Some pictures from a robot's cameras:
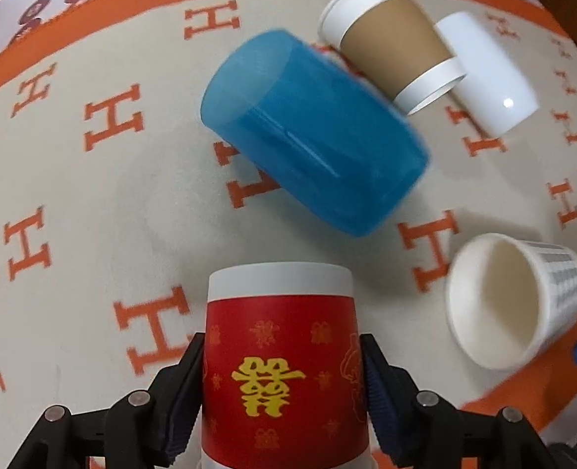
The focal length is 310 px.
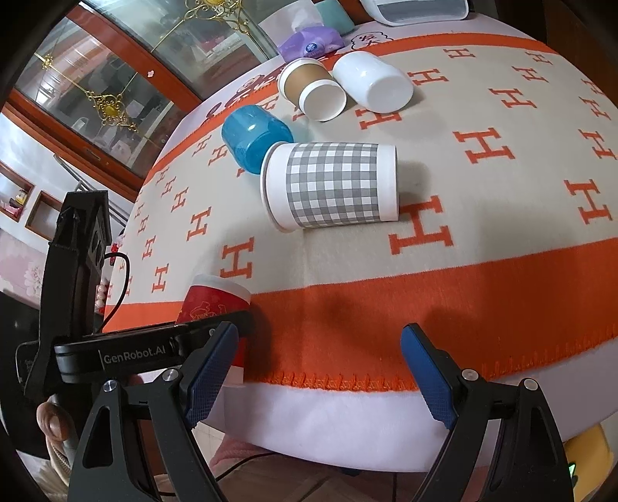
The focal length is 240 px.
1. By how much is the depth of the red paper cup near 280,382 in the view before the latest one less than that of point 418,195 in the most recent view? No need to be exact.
94 mm
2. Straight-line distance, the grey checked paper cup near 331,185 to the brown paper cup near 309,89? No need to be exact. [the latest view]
164 mm
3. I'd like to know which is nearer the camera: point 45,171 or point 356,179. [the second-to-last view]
point 356,179
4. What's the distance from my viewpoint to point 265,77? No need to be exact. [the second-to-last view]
126 mm
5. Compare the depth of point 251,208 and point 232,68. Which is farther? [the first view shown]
point 251,208
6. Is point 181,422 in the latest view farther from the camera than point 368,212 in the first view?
no
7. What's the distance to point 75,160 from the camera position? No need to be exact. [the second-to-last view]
172 mm
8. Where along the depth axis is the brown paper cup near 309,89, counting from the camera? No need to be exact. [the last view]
211 mm
